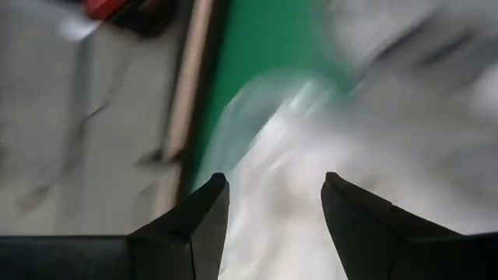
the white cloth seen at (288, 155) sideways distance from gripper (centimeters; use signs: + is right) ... +3
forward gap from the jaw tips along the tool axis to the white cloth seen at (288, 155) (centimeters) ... 18
